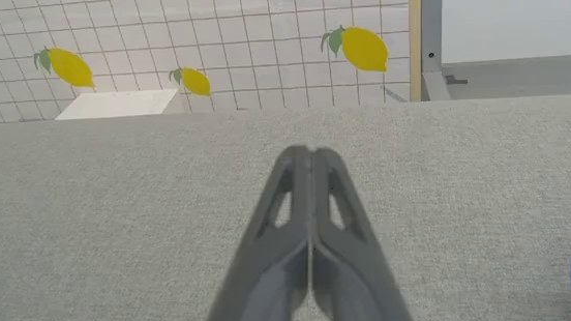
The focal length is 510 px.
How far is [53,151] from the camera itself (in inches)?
17.31

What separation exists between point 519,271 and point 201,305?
16.2cm

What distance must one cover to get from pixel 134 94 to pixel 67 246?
745 millimetres

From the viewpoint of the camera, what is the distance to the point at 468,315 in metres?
0.243

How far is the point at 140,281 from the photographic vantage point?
0.291m

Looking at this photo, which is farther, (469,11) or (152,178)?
(469,11)

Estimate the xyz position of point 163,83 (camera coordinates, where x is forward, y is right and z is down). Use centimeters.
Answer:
(102.0, -24.3, -15.6)

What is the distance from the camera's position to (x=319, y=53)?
929 mm

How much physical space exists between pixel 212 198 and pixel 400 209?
123mm

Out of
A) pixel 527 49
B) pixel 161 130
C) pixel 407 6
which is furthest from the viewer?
pixel 527 49

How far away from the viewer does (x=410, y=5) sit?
2.795 ft

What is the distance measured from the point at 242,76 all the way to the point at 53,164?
0.597 m

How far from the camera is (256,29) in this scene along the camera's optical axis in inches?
36.23

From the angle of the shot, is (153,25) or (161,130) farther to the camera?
(153,25)

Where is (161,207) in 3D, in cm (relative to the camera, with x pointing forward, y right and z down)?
(34.4, -8.1, 3.1)

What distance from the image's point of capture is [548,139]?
0.353 meters

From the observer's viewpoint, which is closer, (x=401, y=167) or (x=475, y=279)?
(x=475, y=279)

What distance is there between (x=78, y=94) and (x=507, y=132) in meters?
0.927

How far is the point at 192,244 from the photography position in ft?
1.015

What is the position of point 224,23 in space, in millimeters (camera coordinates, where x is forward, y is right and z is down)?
(923, -110, -253)

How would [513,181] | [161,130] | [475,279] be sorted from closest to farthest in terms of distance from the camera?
[475,279]
[513,181]
[161,130]

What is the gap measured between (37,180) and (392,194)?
26.8 centimetres

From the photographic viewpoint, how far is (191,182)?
36.3 centimetres
